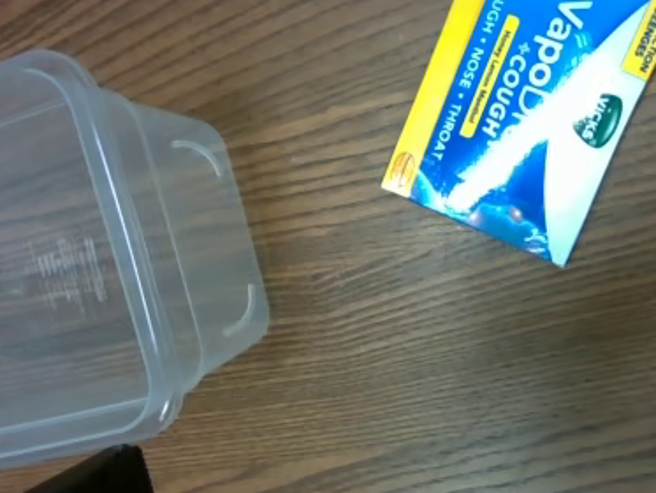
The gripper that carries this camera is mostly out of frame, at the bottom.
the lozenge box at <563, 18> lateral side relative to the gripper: right
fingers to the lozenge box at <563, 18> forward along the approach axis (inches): 6
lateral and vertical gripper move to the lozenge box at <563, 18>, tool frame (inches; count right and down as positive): (2, -3)
